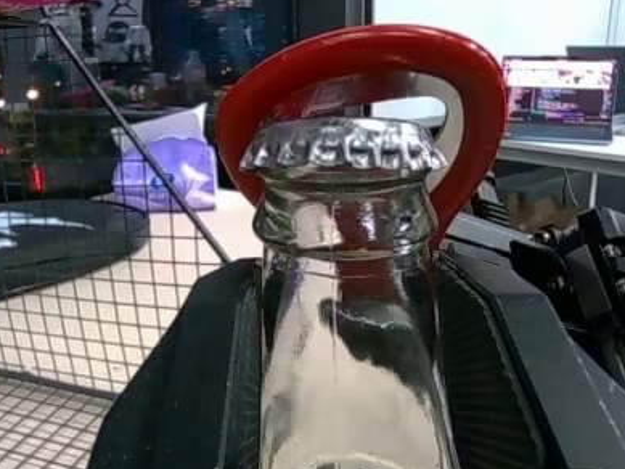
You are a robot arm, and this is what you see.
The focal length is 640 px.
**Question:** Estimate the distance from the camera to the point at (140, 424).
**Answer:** About 63 mm

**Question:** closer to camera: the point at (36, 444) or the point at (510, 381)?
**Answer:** The point at (510, 381)

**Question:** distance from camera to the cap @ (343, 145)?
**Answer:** About 79 mm

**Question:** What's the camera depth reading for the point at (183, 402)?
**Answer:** About 64 mm

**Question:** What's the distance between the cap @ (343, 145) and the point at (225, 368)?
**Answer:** About 31 mm

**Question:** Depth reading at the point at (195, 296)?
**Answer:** About 85 mm

